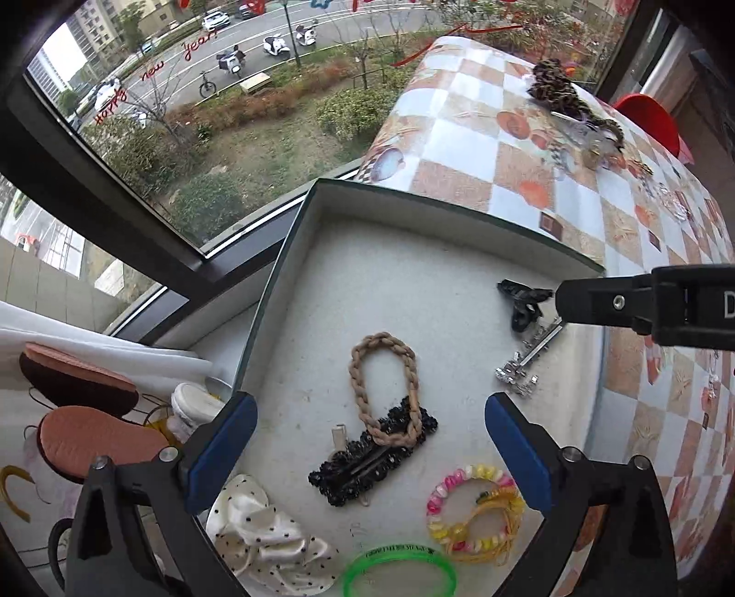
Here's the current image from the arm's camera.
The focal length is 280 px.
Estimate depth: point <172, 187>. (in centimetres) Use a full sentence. The distance between the lens and point <172, 187> is 124.5 cm.
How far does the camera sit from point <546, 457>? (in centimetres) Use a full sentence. The estimated depth of point <546, 457> from the camera is 6.3 cm.
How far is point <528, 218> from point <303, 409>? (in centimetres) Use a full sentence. The Euclidean distance from point <528, 218> to point <303, 409> measures 22.4 cm.
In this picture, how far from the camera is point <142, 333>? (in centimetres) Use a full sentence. Judging by eye, point <142, 333> is 59.2 cm from the camera.
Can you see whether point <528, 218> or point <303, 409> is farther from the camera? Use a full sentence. As for point <528, 218> and point <303, 409>, the farther away is point <528, 218>.
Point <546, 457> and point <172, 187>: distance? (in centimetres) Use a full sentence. Point <172, 187> lies at a distance from point <546, 457> of about 187.3 cm.
